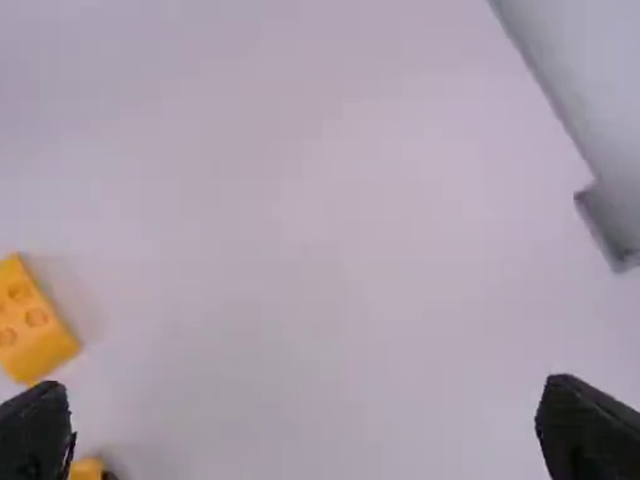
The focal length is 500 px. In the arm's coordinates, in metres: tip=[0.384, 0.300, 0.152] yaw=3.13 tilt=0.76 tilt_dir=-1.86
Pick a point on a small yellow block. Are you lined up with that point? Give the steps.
Small yellow block: at (23, 318)
Where the gripper would land if lowered straight down: (223, 380)
Error right in the picture ≈ -0.099 m
Error up in the picture ≈ 0.030 m
Picture right, in the arm's axes = (cos(yaw), sin(yaw)) = (cos(3.13), sin(3.13)) = (-1.000, 0.012)
Picture up, in the arm's axes = (-sin(yaw), cos(yaw)) = (-0.012, -1.000)
Move = error right * picture right + error up * picture up = -0.099 * (-1.000, 0.012) + 0.030 * (-0.012, -1.000) = (0.099, -0.031) m
New position = tip + move = (0.384, 0.300) + (0.099, -0.031) = (0.483, 0.269) m
Distance to move = sqrt(0.099^2 + (-0.031)^2) = 0.104 m
Lined up (within 0.02 m)? 0.104 >= 0.02, so no
